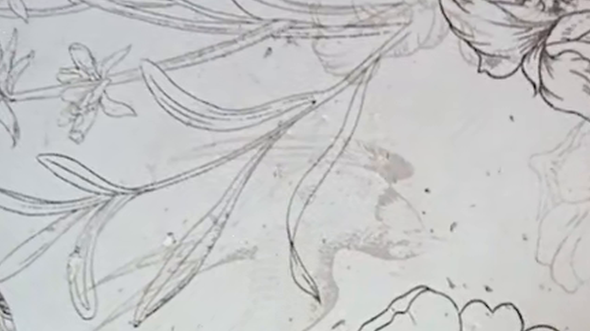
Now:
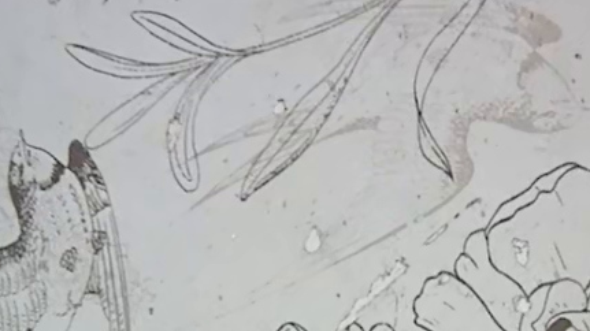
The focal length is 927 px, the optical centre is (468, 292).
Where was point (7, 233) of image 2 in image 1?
out of view
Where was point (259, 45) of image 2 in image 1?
[150, 185]
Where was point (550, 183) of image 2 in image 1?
[404, 305]
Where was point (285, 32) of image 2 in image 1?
[173, 172]
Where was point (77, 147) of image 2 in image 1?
out of view
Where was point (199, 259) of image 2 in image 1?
out of view
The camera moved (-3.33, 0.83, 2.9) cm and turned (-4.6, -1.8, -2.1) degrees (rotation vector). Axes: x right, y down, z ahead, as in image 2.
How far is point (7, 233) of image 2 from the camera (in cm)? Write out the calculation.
In image 1: out of view, so can't triangulate
Depth by eye ≈ 32.3 cm
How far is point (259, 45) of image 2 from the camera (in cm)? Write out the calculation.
In image 1: (150, 185)
Lens distortion: small, but non-square pixels can throw off triangulation
Depth by eye ≈ 29.9 cm
